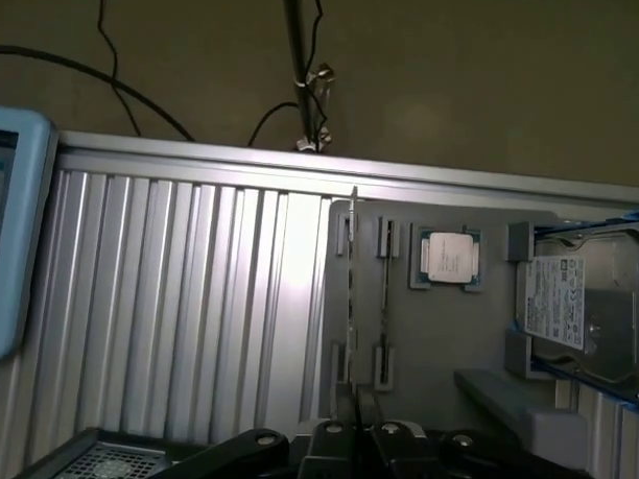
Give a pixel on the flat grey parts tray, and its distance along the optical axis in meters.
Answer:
(457, 341), 0.357 meters

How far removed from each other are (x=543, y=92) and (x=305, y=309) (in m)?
1.245

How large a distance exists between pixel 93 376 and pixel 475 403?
0.337m

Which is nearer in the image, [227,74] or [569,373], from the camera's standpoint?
[569,373]

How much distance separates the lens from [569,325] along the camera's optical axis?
275 millimetres

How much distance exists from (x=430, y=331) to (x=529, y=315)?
0.264ft

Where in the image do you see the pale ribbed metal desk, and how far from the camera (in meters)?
[187, 301], 0.372 meters

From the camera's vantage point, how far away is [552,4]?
1292 millimetres

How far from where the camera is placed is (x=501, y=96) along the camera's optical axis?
1.256m

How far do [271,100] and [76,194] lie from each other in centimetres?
94.1

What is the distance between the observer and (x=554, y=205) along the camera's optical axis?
37.5 cm

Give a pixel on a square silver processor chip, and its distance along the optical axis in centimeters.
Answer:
(447, 257), 34.9 centimeters

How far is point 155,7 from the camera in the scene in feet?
4.155

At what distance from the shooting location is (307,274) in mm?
373

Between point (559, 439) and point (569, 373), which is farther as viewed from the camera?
point (569, 373)

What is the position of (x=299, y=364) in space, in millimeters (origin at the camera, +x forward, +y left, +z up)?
(366, 18, -112)

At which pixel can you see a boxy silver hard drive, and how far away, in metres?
(576, 301), 0.269 metres

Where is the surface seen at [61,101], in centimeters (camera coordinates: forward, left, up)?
(124.6, 78.8, 42.1)

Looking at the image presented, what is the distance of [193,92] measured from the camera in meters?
1.237

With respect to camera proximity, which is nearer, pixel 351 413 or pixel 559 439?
pixel 351 413

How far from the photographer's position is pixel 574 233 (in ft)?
0.926
